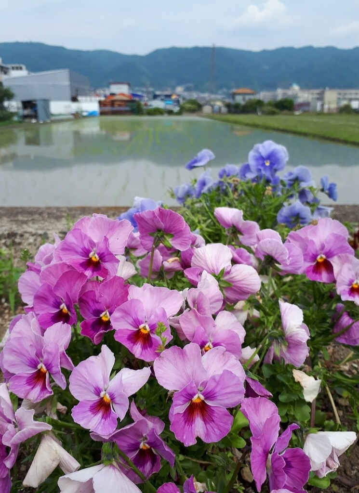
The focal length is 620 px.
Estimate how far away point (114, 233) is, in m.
0.44
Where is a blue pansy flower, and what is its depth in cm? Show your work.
Location: (139, 208)
Opposite edges: (120, 219), (160, 201)
Span in the image = √((160 - 120)² + (219 - 201)²) = 44 px
Actual span ≈ 4.4 cm
Distance from the camera = focal length × actual span / span in the image = 620 × 4.4 / 44 = 62.0 cm
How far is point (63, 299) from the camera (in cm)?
41.9
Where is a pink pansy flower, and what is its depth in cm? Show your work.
Location: (201, 391)
Opposite edges: (191, 343), (209, 442)
Span in the image = √((209 - 191)² + (442 - 343)²) = 101 px
Actual span ≈ 6.1 cm
Distance from the camera = focal length × actual span / span in the image = 620 × 6.1 / 101 = 37.4 cm
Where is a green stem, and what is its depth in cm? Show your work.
Location: (151, 262)
Opposite edges: (148, 282), (153, 239)
Span in the image = √((153 - 148)² + (282 - 239)²) = 43 px
Actual span ≈ 3.3 cm
Distance from the camera = focal length × actual span / span in the image = 620 × 3.3 / 43 = 47.6 cm
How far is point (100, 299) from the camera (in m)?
0.41
